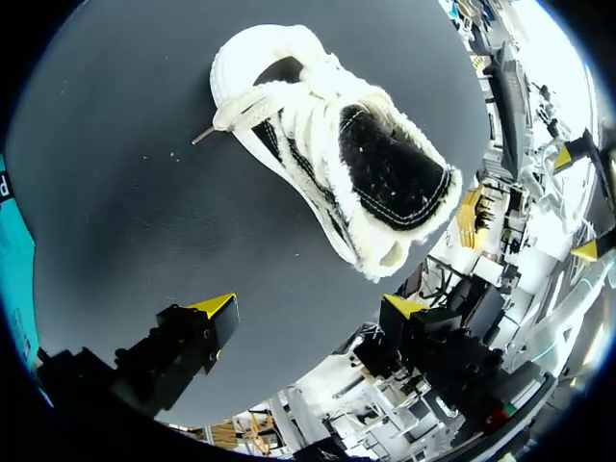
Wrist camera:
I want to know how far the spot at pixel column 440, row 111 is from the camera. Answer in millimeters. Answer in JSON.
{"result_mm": 233}
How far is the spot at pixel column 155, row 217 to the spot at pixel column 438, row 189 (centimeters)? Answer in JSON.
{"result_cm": 19.6}
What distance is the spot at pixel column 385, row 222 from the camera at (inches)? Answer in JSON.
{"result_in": 3.5}
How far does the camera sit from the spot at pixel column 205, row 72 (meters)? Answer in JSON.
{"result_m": 0.113}
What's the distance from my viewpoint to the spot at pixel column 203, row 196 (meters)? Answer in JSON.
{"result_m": 0.149}
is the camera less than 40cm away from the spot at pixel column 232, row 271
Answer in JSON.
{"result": true}
